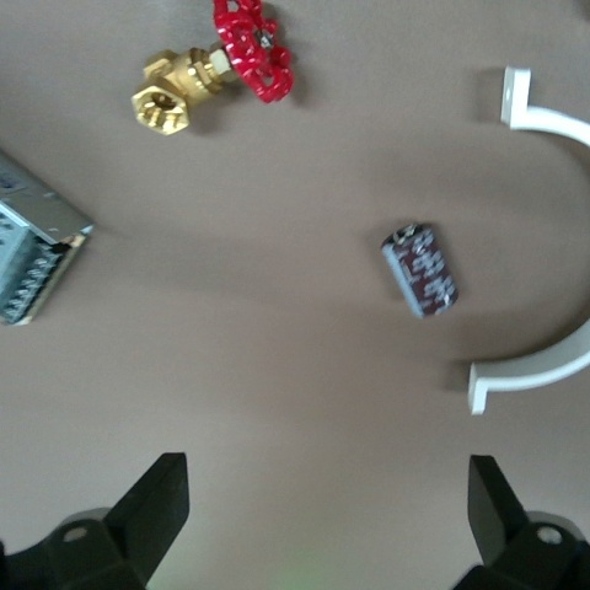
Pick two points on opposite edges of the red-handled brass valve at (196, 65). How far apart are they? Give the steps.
Physical size ≈ 6.6 cm
Edges: (144, 82), (276, 40)
Size in pixels = √((276 − 144)² + (82 − 40)²) = 139 px
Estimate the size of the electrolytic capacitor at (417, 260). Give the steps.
Physical size ≈ 5.2 cm
Edges: (401, 228), (442, 309)
Size in pixels = √((442 − 401)² + (309 − 228)²) = 91 px
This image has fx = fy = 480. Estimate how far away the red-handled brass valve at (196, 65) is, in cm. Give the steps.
Distance = focal length × physical size ÷ size in pixels = 480 × 6.6 ÷ 139 = 22.8 cm
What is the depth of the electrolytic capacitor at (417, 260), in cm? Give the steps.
Distance = focal length × physical size ÷ size in pixels = 480 × 5.2 ÷ 91 = 27.4 cm
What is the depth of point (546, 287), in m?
0.291
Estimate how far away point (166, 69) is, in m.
0.228
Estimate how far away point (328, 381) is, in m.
0.332
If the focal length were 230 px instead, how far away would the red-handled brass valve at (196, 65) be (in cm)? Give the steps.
Distance = focal length × physical size ÷ size in pixels = 230 × 6.6 ÷ 139 = 10.9 cm
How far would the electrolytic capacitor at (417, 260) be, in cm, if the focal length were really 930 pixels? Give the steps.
Distance = focal length × physical size ÷ size in pixels = 930 × 5.2 ÷ 91 = 53.1 cm
